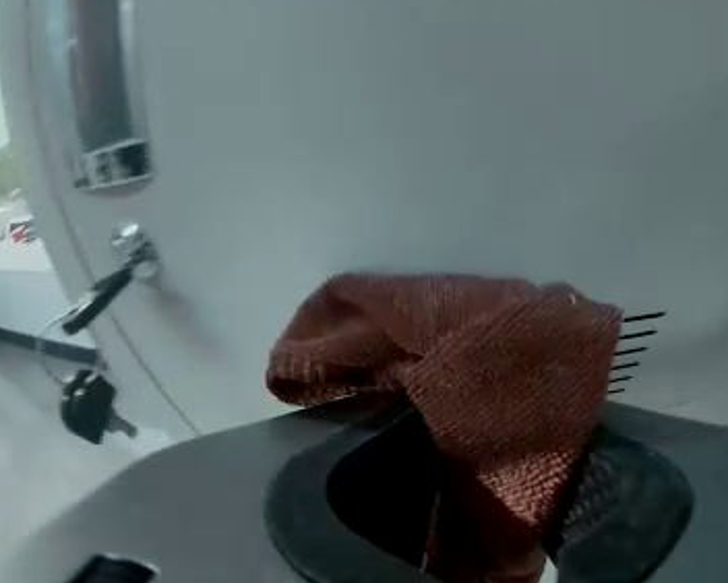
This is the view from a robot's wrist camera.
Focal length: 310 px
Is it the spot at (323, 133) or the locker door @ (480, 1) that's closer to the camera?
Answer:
the locker door @ (480, 1)
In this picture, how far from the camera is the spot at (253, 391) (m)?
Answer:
0.155 m
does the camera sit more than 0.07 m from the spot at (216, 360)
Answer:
yes
